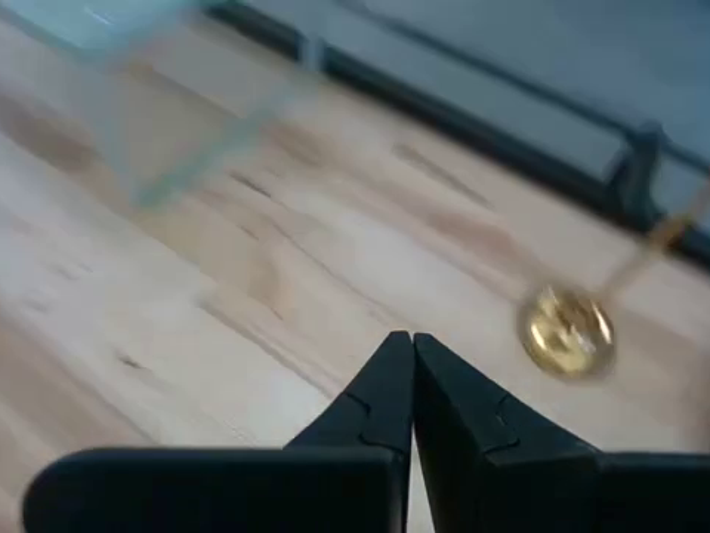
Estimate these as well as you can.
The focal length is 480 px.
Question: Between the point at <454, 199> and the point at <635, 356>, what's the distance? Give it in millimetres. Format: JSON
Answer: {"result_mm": 171}

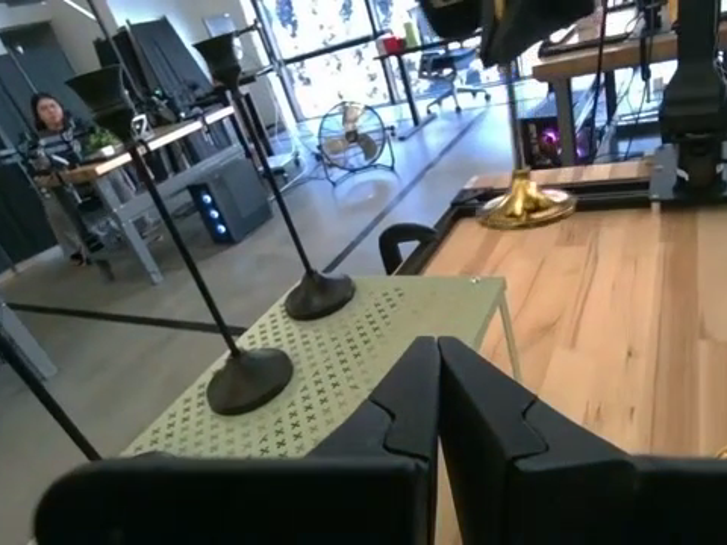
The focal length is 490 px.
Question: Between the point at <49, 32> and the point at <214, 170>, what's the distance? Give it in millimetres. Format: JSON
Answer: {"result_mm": 1782}

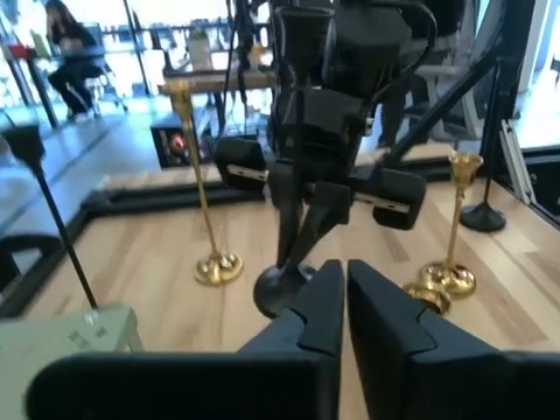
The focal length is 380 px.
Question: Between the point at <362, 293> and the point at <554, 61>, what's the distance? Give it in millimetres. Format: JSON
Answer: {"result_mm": 4609}

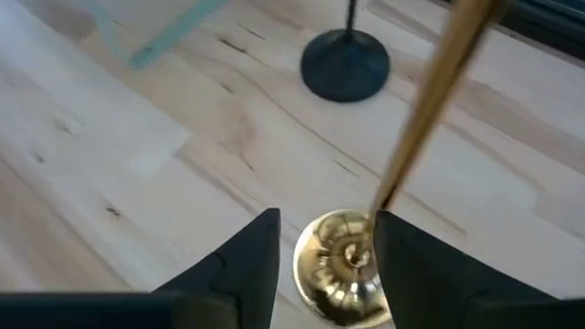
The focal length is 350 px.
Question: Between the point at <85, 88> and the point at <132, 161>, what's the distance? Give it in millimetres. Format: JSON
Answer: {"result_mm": 84}

